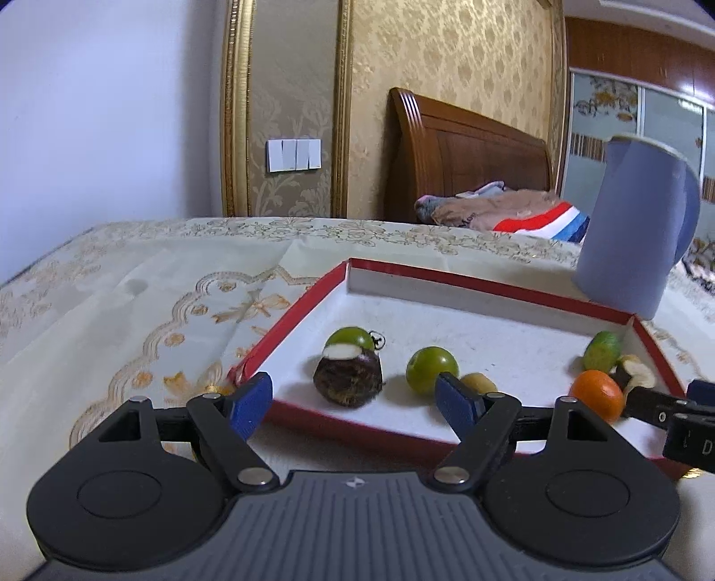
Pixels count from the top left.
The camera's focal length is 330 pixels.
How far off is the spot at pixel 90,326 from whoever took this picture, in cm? Roughly 25.1 cm
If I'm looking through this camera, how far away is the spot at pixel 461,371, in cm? Roughly 23.9 cm
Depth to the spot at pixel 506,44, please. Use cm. Roughly 142.6 cm
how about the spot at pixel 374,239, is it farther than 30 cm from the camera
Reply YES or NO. YES
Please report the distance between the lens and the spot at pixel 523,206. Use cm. Roughly 126.3 cm
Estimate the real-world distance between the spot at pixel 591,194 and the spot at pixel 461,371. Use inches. Roughly 142.5 in
